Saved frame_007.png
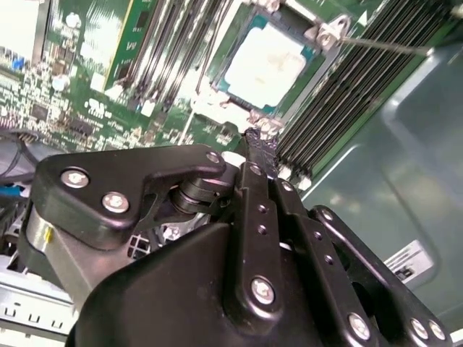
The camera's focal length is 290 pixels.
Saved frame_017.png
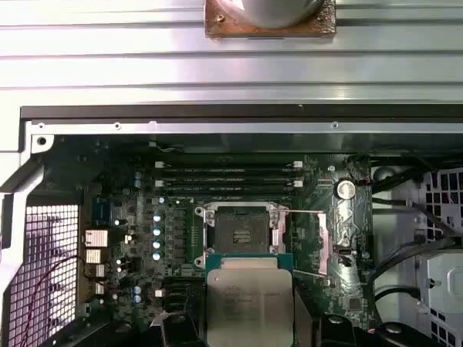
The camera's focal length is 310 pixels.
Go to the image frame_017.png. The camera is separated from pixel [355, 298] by 326 mm.
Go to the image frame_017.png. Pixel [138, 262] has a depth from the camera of 334 mm.
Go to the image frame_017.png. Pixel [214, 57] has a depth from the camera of 369 mm.
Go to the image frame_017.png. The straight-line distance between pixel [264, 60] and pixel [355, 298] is 290 mm.
